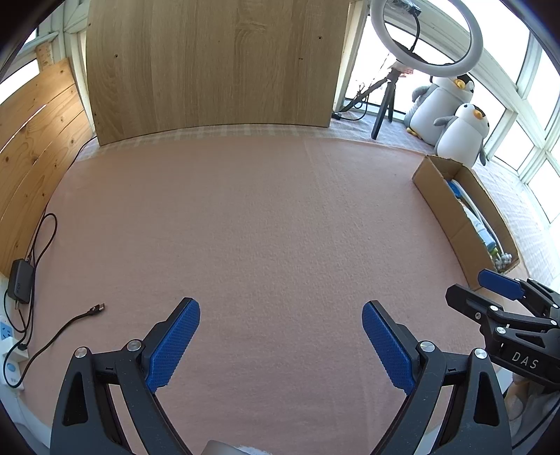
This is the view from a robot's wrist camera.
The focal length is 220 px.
Less than 10 cm between the lens and the long cardboard box near x=455, y=224? Return a boolean.
=> false
Compute the depth of the wooden board near x=209, y=66 in camera coordinates. Use cm.
=> about 31.5 cm
What depth would a depth sensor at the camera report for the spot at pixel x=134, y=328 in cm?
=> about 19.1 cm
whats closer to the camera the spot at pixel x=262, y=175 or the spot at pixel x=214, y=411
=> the spot at pixel x=214, y=411
Please tell me the depth of the spot at pixel x=300, y=152 as seen from the camera. Use cm.
=> about 38.7 cm
